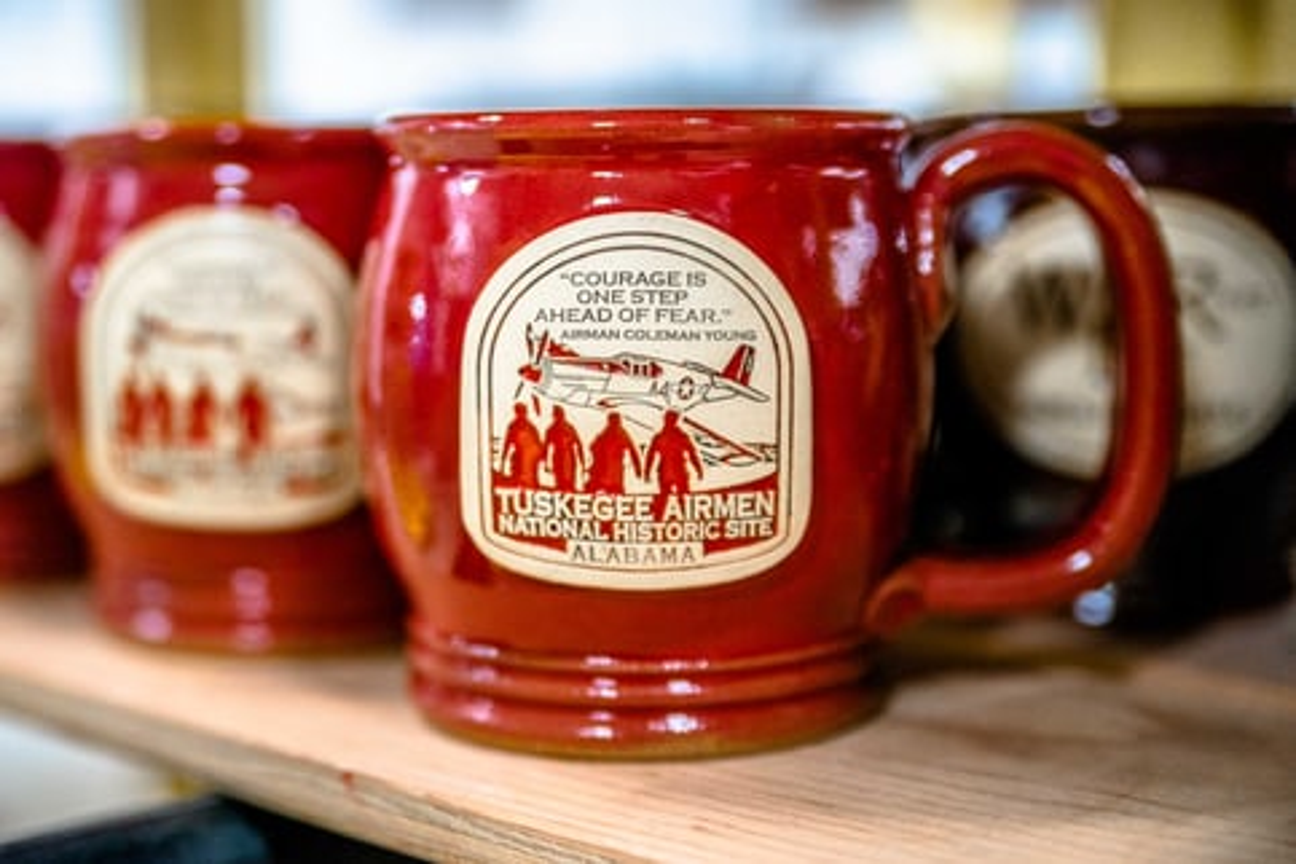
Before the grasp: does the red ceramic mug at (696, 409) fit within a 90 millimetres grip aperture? no
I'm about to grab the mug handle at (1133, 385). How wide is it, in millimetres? 42 millimetres
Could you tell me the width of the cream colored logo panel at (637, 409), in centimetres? 6.0 centimetres
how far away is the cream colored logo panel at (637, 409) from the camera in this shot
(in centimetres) 48.5 centimetres
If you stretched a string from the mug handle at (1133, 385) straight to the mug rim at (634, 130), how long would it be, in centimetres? 9.6 centimetres
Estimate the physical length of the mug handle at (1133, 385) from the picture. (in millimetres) 79 millimetres
